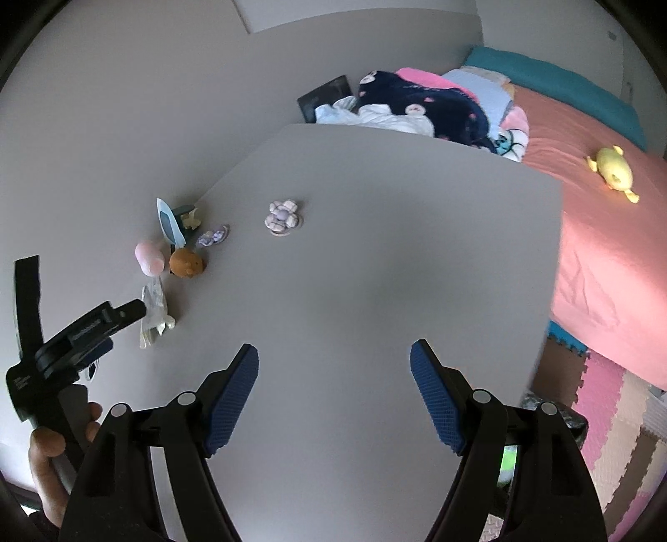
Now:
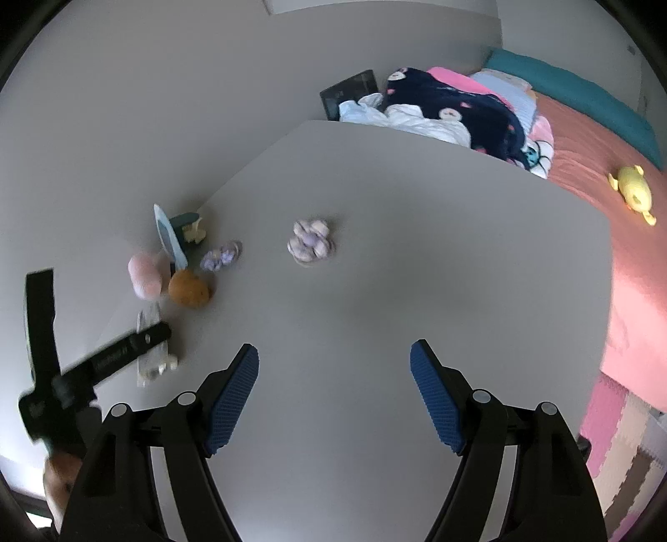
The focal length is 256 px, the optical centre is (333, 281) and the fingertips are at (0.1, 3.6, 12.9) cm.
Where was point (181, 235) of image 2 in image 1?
[180, 223]
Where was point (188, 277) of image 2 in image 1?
[185, 253]
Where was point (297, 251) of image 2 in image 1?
[272, 224]
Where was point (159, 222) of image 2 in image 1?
[162, 213]
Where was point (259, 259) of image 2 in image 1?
[245, 237]
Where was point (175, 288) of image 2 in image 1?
[174, 262]
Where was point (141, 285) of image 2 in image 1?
[147, 265]
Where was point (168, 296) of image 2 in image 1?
[168, 270]
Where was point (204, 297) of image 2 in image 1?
[199, 266]
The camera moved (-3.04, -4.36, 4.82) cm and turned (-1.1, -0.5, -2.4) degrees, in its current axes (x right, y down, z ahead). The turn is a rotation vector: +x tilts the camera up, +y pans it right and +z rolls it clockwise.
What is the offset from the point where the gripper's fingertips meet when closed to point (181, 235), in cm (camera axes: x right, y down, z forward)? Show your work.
Same point in image 1: (180, 223)
Lens distortion: too large to triangulate
Depth by eye ≈ 25.1 cm
Right of the camera ≈ -17.4 cm
Down from the camera ≈ -5.3 cm
Offset = (right, down, depth) - fingertips = (-17.4, -5.3, 25.1) - (0.1, 3.6, 12.9) = (-17.5, -8.9, 12.2) cm
Between the fingers? no
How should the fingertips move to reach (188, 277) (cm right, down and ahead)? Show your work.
Same point in image 1: (185, 253)
Lens distortion: too large to triangulate
Depth by eye ≈ 21.9 cm
Right of the camera ≈ -14.0 cm
Down from the camera ≈ -0.4 cm
Offset = (right, down, depth) - fingertips = (-14.0, -0.4, 21.9) - (0.1, 3.6, 12.9) = (-14.1, -4.0, 9.0) cm
Between the fingers? no
